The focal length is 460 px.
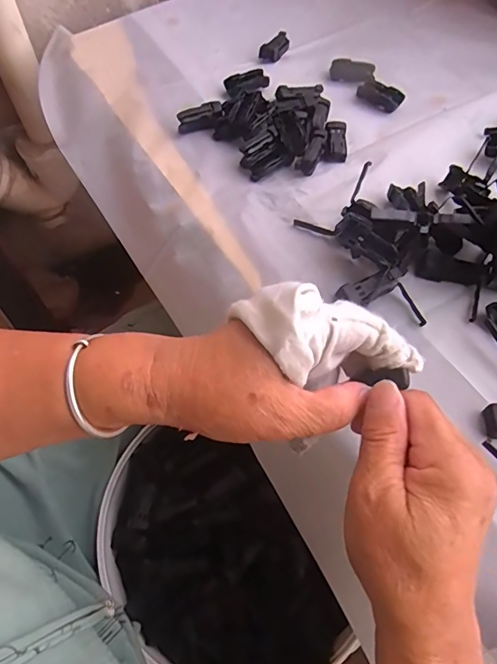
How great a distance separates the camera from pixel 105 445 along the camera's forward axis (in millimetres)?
474

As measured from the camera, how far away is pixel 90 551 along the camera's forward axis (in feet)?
1.44

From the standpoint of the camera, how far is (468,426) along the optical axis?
304mm

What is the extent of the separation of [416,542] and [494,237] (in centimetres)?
22.8

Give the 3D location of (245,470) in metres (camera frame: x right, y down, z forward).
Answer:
(-0.003, 0.140, 0.461)

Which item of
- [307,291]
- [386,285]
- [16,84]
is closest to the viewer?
[307,291]

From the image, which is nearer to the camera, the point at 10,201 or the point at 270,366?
the point at 270,366

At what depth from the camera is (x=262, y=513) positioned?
444 millimetres

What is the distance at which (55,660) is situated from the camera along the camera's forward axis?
0.21 metres

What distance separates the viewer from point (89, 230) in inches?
33.87

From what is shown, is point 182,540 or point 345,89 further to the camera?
point 345,89

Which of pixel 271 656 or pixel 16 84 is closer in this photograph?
pixel 271 656

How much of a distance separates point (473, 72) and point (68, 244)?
0.70 meters

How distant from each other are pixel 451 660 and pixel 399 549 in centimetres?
4.9

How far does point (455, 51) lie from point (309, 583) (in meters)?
0.59

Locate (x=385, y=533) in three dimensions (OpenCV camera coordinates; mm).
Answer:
(59, 87, 197)

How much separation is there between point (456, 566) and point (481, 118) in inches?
16.63

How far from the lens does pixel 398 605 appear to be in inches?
7.57

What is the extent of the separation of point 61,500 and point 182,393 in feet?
0.98

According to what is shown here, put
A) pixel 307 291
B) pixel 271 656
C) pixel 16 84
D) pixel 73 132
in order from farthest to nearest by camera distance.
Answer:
1. pixel 16 84
2. pixel 73 132
3. pixel 271 656
4. pixel 307 291

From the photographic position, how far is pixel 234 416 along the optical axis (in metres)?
0.21

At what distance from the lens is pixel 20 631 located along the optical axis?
0.675ft

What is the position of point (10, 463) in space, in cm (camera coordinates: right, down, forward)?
(-21.2, 11.7, 40.5)
